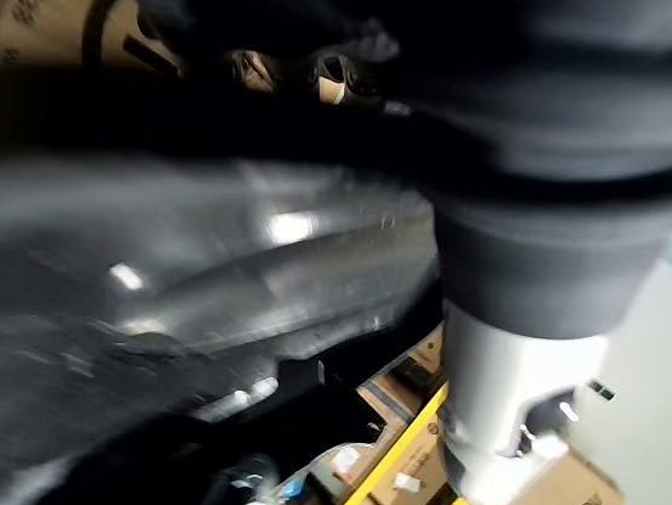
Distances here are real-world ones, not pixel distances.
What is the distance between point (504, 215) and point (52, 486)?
6.12 inches

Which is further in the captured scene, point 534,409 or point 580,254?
point 534,409

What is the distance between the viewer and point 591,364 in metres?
0.071

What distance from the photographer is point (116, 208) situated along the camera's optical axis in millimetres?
81

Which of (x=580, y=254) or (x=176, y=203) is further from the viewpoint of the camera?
(x=176, y=203)

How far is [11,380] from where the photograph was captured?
0.280ft

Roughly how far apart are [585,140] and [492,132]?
1.3 cm

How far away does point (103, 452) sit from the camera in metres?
0.124

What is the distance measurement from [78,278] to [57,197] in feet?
0.071

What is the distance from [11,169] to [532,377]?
0.106 meters

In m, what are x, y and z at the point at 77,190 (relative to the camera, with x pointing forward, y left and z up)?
(0.076, 0.051, 0.012)

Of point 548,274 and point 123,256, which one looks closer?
point 548,274

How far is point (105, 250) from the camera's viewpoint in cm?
8.7

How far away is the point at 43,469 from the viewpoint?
116 mm

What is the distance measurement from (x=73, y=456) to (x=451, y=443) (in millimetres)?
119

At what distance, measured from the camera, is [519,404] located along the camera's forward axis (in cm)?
7.7

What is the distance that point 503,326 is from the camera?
0.066 metres

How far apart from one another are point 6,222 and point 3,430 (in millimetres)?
61

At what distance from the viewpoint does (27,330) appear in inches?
3.28

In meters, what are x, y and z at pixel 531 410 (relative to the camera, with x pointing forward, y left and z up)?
(0.080, -0.044, -0.036)

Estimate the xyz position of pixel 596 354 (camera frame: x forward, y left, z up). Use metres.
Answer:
(0.069, -0.051, -0.020)
